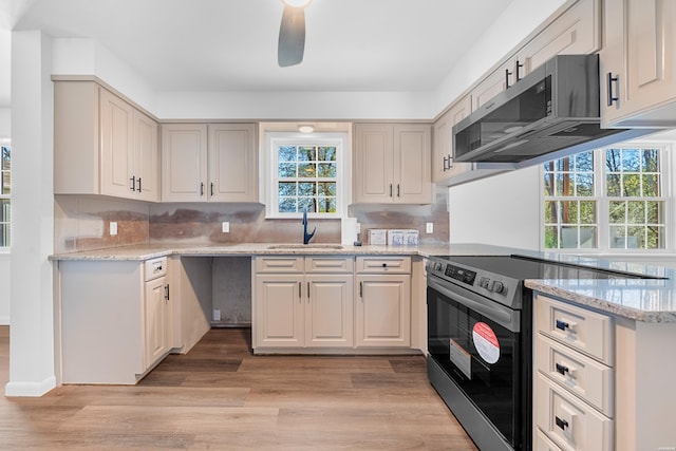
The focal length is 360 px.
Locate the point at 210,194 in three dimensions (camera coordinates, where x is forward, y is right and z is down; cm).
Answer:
(351, -125, -30)

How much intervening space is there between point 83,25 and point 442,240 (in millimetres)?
3437

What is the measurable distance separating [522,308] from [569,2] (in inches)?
55.8

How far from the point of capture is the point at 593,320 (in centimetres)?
116

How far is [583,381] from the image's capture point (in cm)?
121

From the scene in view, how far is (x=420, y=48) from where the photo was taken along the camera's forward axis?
264 cm

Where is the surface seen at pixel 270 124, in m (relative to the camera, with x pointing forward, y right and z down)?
(3.59, -0.68, -1.02)

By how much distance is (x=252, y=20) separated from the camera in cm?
228

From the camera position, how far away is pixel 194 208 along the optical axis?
3797 mm

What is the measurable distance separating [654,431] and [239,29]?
2.82 meters

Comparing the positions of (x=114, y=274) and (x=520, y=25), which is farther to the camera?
(x=114, y=274)

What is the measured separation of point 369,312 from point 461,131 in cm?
163

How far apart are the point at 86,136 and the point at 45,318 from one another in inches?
50.3

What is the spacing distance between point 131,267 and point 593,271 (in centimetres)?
280

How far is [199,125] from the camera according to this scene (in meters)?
3.50

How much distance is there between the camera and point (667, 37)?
3.97ft

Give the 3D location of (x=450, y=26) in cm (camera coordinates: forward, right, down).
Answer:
(236, 75, -132)

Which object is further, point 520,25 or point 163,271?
point 163,271

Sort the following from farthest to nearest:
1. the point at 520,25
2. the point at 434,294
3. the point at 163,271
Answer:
the point at 163,271, the point at 434,294, the point at 520,25

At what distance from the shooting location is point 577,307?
1.23 meters

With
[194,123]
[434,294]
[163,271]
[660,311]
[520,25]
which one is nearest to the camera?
[660,311]

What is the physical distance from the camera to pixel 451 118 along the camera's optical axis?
3041 mm

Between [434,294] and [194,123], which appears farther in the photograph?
[194,123]
